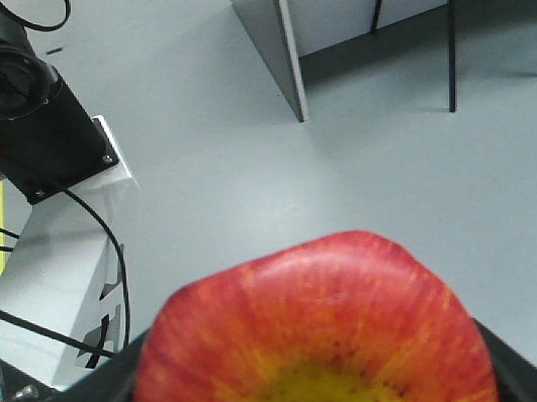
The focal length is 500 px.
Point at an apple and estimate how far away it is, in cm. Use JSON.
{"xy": [321, 323], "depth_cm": 8.8}
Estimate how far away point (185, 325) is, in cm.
8.8
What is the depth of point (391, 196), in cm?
143.6
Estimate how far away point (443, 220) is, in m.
1.362
